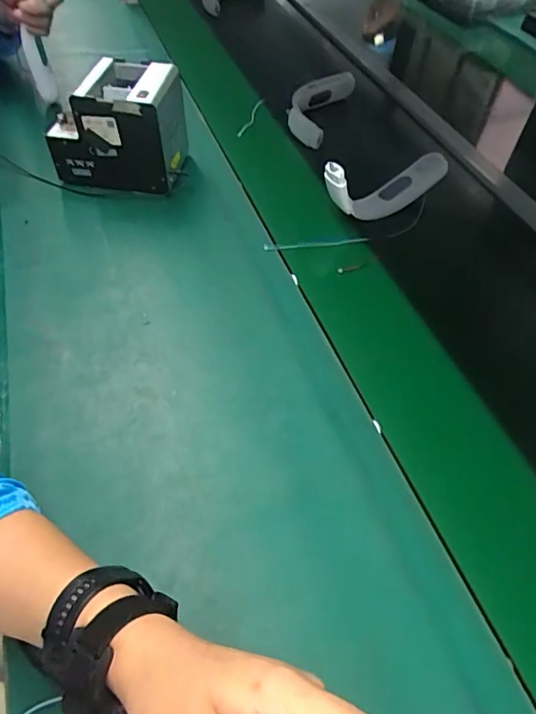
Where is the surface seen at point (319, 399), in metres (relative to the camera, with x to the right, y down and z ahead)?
(0.059, 0.049, 0.574)

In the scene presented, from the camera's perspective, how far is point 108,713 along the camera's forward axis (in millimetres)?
297

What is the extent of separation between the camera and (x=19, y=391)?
56.3 centimetres

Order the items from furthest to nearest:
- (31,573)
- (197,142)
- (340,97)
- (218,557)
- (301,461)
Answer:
(340,97), (197,142), (301,461), (218,557), (31,573)

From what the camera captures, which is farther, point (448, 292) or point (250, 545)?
point (448, 292)

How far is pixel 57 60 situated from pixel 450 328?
110.1 cm

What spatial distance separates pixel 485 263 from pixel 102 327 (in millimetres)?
940

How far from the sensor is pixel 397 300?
2.454 feet

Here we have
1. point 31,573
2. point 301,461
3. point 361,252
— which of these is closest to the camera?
point 31,573

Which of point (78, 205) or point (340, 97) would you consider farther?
point (340, 97)

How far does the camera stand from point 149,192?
31.34 inches

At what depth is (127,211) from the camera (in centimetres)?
79.9

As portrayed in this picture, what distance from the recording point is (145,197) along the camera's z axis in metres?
0.80

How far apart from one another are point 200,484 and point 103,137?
0.54 metres

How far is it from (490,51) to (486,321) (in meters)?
0.81

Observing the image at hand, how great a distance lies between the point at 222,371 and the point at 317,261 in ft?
0.95

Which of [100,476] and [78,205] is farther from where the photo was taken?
[78,205]

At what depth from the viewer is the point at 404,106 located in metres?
1.06

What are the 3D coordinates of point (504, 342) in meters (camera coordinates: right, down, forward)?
(0.606, -0.037, 1.284)

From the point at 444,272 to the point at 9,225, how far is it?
3.203 ft

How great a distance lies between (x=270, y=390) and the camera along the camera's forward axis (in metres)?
0.58

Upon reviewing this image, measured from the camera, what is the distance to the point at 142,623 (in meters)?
0.30

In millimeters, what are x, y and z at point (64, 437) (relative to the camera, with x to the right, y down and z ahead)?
(-219, 87, 537)
